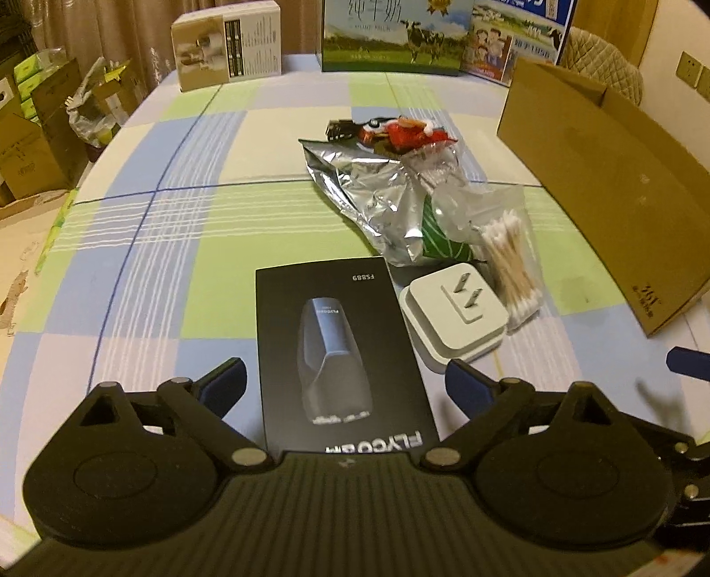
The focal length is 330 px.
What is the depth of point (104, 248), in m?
0.250
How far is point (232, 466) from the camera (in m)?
0.056
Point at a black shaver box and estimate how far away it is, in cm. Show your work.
Location: (338, 371)
Opposite edges: (259, 368), (413, 355)
Apparent span = √((413 - 259)² + (368 - 355)²) = 155 px
Actual span ≈ 7.6 cm
Distance = focal length × actual span / apparent span = 330 × 7.6 / 155 = 16.2 cm
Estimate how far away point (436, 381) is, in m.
0.197
